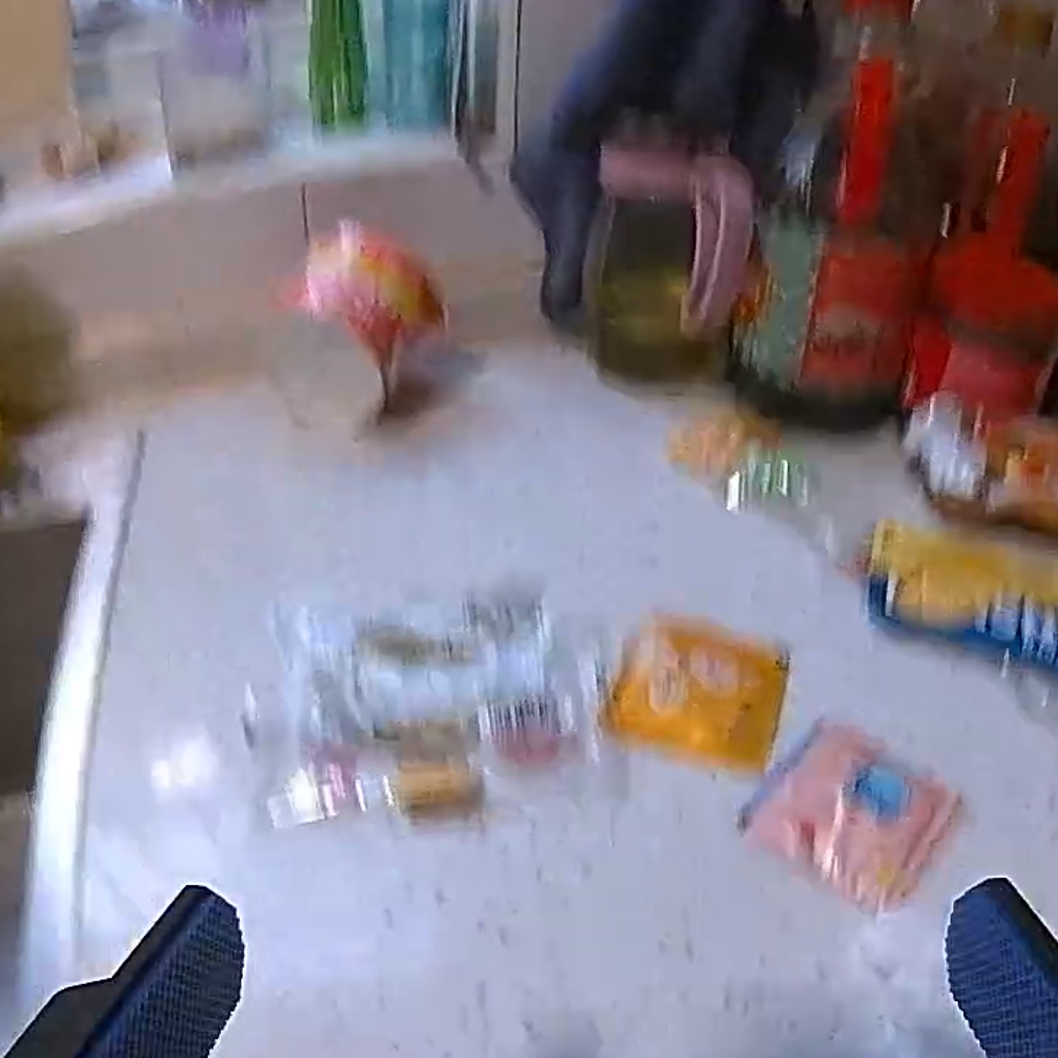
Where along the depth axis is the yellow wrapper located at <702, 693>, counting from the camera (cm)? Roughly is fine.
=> about 32 cm
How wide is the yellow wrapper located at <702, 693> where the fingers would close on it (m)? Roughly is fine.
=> about 0.06 m
